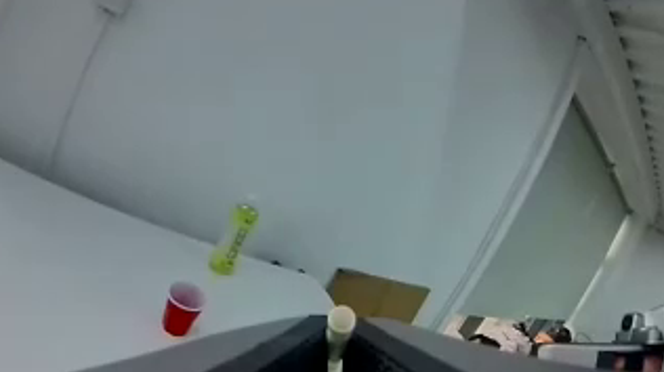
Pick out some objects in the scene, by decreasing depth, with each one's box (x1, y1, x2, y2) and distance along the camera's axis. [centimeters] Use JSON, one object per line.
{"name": "cardboard box", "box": [328, 269, 429, 324], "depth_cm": 135.0}
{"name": "green bottle", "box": [208, 198, 258, 275], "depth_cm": 69.7}
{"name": "red cup", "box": [162, 282, 204, 336], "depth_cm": 49.2}

